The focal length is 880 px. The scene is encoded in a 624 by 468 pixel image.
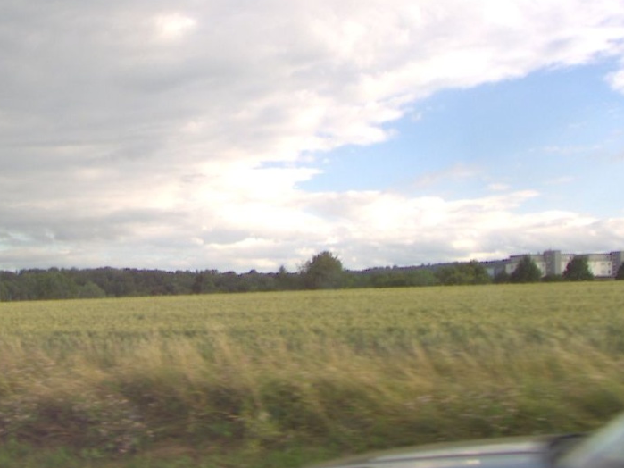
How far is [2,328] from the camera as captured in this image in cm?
2149

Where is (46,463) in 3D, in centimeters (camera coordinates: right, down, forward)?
(-332, 277, 1046)

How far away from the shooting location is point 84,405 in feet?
35.6

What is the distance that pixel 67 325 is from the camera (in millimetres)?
21821

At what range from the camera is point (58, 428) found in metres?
11.0

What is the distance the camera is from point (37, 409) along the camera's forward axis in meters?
11.2

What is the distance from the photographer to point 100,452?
10354mm

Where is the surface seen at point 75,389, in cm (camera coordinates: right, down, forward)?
(-315, 198, 1128)

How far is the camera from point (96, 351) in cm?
1717

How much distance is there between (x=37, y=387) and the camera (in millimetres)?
11456

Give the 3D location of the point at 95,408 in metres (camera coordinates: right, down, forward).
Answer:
(-2.73, 2.11, 10.72)

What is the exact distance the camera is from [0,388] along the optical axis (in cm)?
1179
